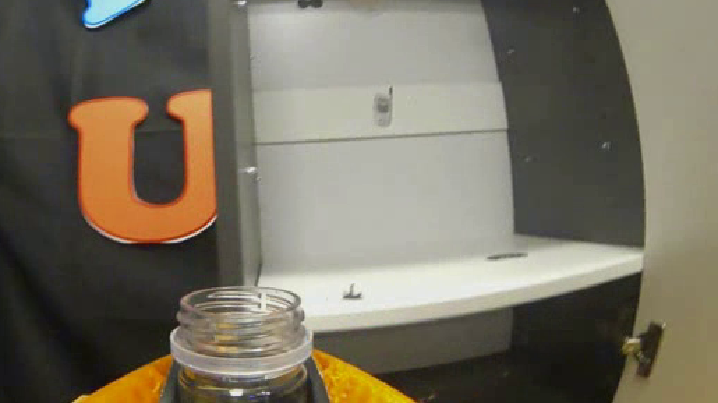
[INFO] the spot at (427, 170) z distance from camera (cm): 56.7
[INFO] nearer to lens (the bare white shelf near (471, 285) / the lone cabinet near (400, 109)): bare white shelf
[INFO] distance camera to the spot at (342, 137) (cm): 54.7
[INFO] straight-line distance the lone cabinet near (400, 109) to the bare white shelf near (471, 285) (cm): 31.6
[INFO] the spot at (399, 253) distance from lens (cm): 56.3
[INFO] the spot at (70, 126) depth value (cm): 65.6
